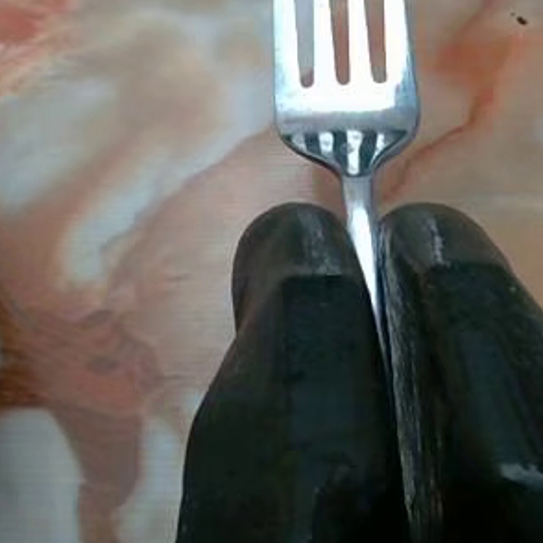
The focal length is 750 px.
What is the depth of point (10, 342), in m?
0.137
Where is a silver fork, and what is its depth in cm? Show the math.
Pixel: (349, 124)
Edge pixels: (275, 114), (419, 103)
Apparent size = √((419 - 275)² + (114 - 103)²) = 144 px
Real size ≈ 2.5 cm
Depth = focal length · real size / apparent size = 750 · 2.5 / 144 = 13.0 cm
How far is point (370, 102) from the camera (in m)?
0.129
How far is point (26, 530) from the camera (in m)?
0.118
